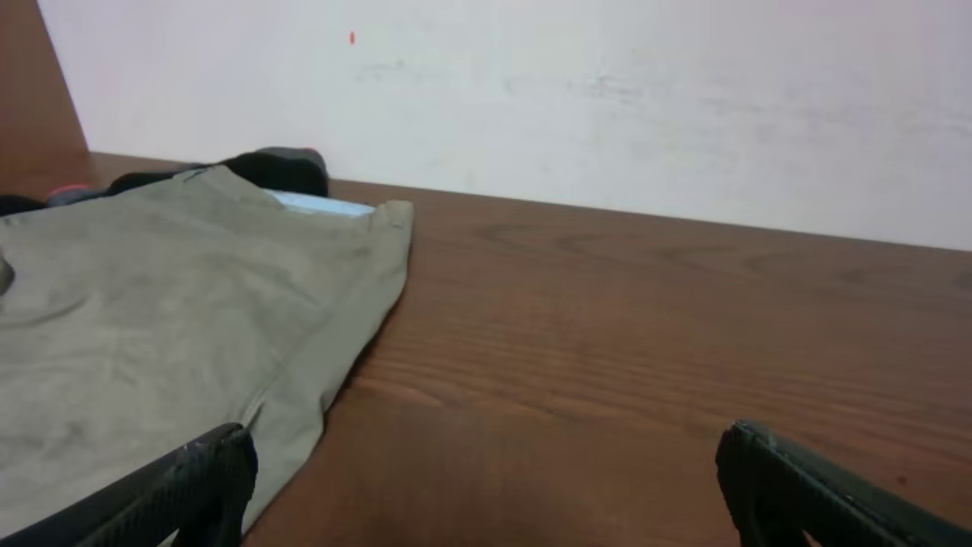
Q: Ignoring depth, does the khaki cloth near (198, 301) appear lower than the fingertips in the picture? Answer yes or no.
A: No.
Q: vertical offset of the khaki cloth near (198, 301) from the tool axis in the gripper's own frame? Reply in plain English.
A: Go 82 millimeters down.
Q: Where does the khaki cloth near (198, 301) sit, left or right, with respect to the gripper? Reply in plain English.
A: From what I can see, left.
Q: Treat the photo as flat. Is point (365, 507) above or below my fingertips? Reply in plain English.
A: In the photo, point (365, 507) is below the fingertips.
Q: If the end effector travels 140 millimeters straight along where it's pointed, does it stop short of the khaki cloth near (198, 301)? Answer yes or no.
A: yes
